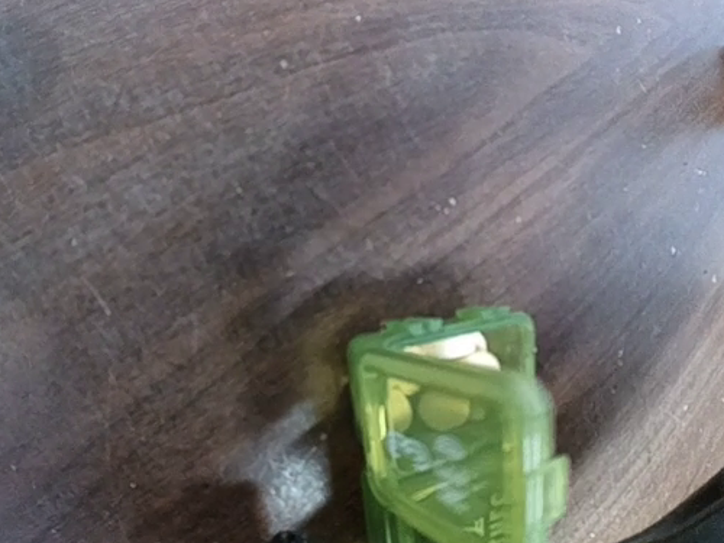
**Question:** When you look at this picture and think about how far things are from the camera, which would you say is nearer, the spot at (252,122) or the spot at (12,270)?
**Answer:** the spot at (12,270)

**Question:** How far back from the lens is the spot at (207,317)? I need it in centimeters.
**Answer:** approximately 9.4 centimeters

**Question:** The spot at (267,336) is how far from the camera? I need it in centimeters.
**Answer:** approximately 9.9 centimeters

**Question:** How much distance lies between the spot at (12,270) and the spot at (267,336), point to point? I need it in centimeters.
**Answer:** approximately 5.4 centimeters

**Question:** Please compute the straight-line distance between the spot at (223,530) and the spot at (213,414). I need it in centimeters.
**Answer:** approximately 2.7 centimeters

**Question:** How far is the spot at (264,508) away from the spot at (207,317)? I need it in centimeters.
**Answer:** approximately 4.4 centimeters

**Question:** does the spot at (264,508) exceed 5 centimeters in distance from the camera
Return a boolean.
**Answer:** true

